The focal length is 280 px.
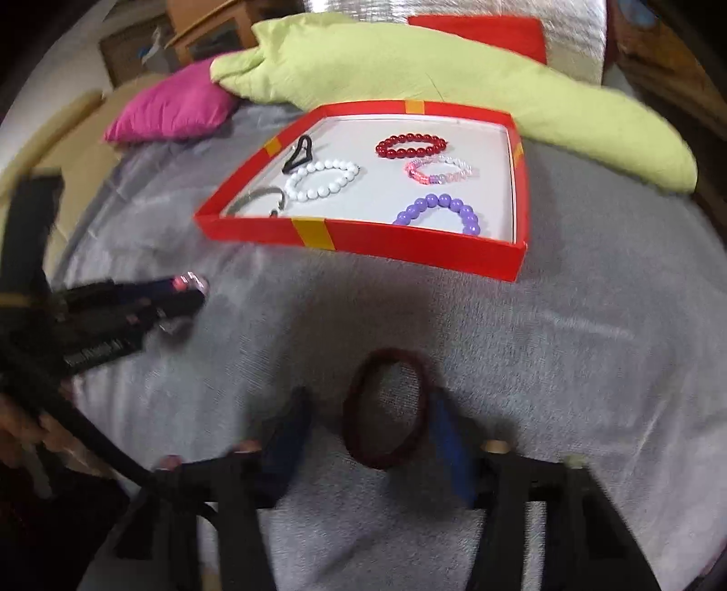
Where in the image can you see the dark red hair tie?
(385, 411)

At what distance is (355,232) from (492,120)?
10.79 inches

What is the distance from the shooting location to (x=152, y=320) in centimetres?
12.4

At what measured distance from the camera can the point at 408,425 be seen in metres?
0.121

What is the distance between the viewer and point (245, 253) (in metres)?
0.203

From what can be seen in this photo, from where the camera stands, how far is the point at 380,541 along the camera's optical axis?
96 mm

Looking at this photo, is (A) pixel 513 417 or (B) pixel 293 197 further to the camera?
(B) pixel 293 197

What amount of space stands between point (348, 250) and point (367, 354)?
2.96 inches

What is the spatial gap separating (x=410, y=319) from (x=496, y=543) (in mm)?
118

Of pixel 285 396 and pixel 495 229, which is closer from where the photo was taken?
pixel 285 396

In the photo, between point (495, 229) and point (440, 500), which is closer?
point (440, 500)

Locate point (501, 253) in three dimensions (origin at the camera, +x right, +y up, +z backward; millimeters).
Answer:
(72, 36, -136)

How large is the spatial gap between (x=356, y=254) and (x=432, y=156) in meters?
0.142

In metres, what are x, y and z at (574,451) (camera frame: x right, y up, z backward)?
(0.100, -0.063, -0.098)

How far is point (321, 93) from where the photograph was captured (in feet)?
1.062

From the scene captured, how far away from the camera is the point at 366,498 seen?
10.7 cm

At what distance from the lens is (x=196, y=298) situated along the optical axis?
16.3 cm

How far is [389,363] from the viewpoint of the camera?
0.453 ft
